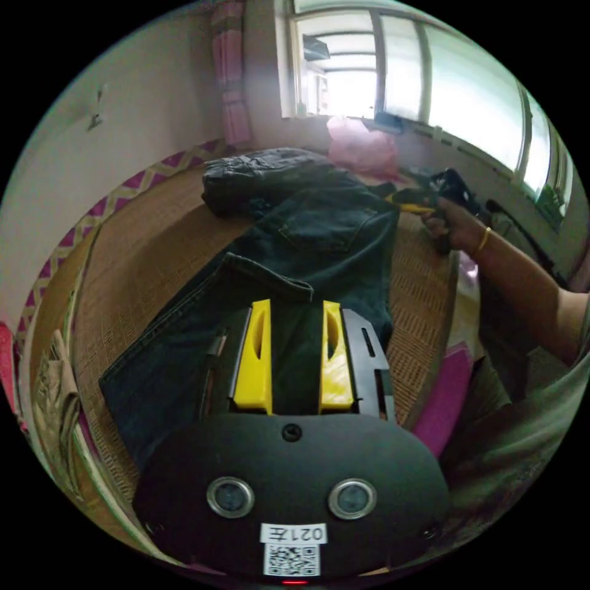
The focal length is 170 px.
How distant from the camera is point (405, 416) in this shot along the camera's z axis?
0.17 m

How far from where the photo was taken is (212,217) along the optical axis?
478 millimetres

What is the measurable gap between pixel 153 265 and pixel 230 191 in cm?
28.7

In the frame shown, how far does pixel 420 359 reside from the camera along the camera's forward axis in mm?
205

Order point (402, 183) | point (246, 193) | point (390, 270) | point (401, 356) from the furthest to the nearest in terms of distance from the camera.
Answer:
1. point (402, 183)
2. point (246, 193)
3. point (390, 270)
4. point (401, 356)

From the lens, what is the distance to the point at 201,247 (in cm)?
38.9

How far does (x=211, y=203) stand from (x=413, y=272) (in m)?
0.55

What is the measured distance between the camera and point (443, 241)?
0.31 meters

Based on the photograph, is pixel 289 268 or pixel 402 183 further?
pixel 402 183

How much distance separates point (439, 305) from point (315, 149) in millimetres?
1506

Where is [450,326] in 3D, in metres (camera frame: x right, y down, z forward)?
(0.257, 0.044, 0.226)

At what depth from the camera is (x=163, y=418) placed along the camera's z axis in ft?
0.54

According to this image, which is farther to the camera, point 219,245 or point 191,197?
point 191,197

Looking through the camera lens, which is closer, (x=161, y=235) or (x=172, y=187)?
(x=161, y=235)

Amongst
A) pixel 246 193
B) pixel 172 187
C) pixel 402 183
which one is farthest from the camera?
pixel 172 187

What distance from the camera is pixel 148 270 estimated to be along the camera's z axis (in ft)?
1.19

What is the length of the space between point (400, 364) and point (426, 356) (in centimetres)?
4.9

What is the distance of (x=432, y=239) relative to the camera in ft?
1.13

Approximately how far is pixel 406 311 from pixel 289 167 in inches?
19.04

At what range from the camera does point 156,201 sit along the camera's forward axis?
73.1cm

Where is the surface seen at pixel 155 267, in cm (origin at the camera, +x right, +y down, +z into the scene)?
(-37.9, -8.5, 36.4)

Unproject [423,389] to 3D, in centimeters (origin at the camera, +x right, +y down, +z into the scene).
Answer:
(17.0, 12.2, 18.2)

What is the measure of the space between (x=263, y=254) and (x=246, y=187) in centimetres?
22.8
